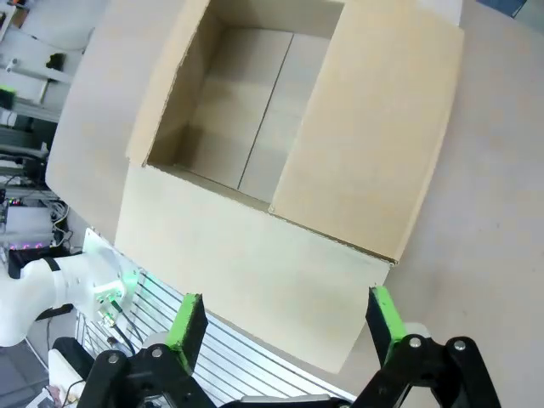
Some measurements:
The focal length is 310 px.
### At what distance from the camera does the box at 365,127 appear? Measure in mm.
243 mm

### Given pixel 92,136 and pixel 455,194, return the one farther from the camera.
pixel 92,136

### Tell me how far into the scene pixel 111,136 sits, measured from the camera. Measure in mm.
530 mm

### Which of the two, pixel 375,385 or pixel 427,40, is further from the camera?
pixel 427,40

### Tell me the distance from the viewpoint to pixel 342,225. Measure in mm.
255 mm

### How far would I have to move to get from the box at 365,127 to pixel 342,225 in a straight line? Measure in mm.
84 mm

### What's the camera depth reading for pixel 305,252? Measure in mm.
292 mm

